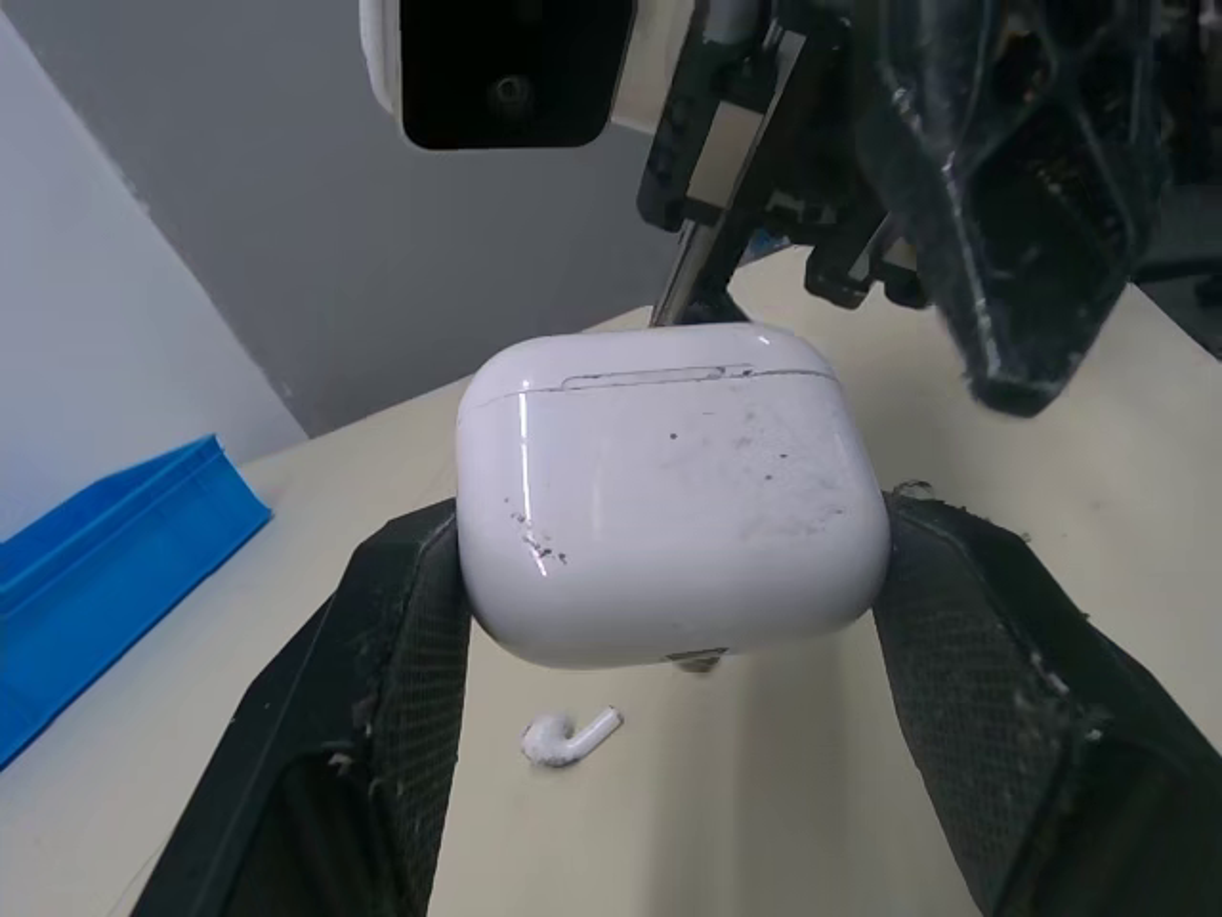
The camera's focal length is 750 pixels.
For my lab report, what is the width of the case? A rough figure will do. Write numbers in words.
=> forty-nine millimetres
